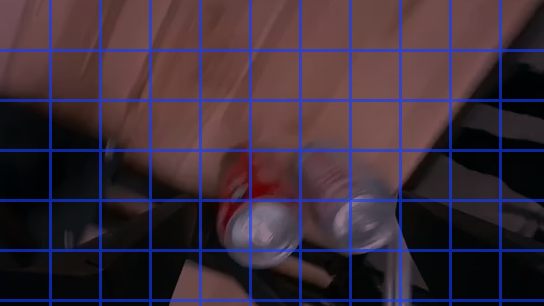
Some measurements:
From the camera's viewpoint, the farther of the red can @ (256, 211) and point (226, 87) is point (226, 87).
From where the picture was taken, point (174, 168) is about 0.31 m away.
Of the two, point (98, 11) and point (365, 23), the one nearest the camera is point (98, 11).
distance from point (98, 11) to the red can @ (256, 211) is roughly 0.22 m
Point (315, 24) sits 0.28 m from the camera.
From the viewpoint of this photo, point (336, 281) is 0.37 m away.
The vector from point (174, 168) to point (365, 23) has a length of 0.24 m.
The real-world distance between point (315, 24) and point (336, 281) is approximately 0.30 m.
